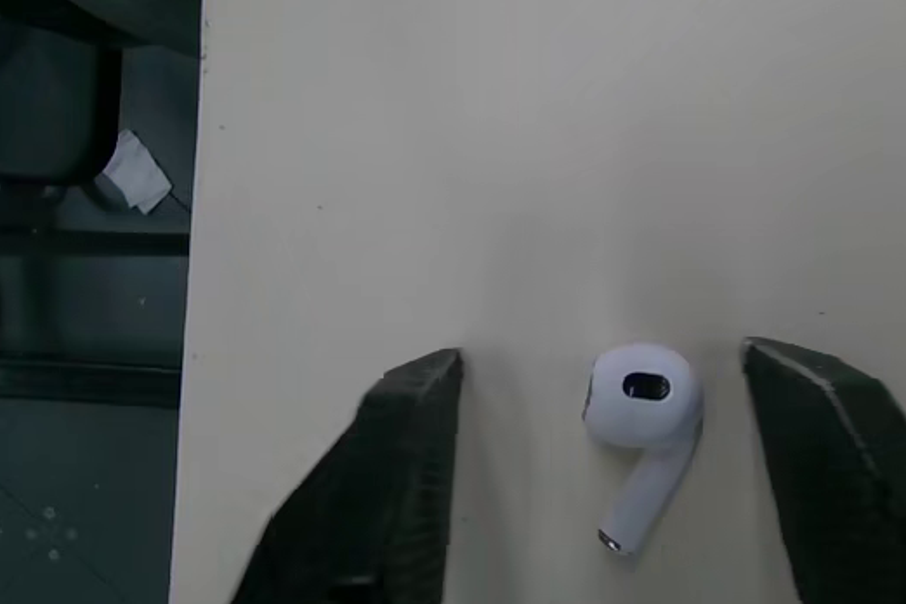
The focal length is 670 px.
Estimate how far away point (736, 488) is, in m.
0.102
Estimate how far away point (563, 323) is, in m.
0.106
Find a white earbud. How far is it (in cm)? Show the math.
Position in the image: (644, 403)
Opposite edges: (643, 344), (643, 544)
Size in pixels = 544 - 344 = 200 px
True size: about 3.0 cm
Distance = focal length * true size / size in pixels = 670 * 3.0 / 200 = 10.1 cm
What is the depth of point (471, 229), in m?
0.108
